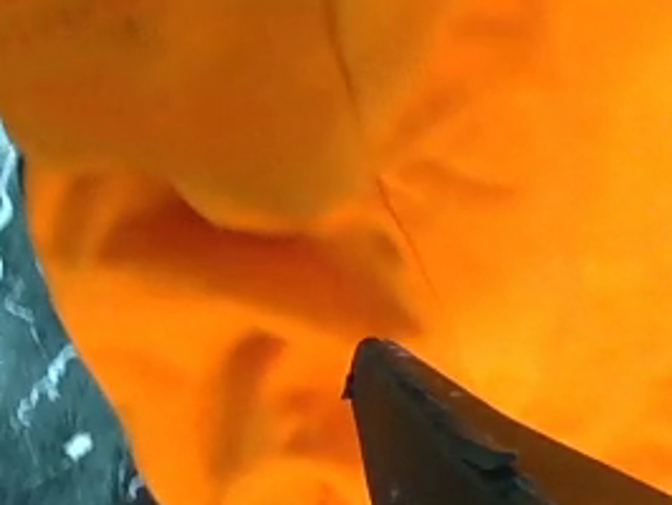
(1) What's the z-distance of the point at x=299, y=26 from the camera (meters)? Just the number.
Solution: 0.119
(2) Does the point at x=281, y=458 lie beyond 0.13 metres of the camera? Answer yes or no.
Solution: yes
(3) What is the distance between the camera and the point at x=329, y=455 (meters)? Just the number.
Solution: 0.195
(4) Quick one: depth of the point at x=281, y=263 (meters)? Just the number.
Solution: 0.163
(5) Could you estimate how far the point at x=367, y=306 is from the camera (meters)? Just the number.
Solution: 0.170
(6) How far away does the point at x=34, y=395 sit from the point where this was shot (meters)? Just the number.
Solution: 0.189
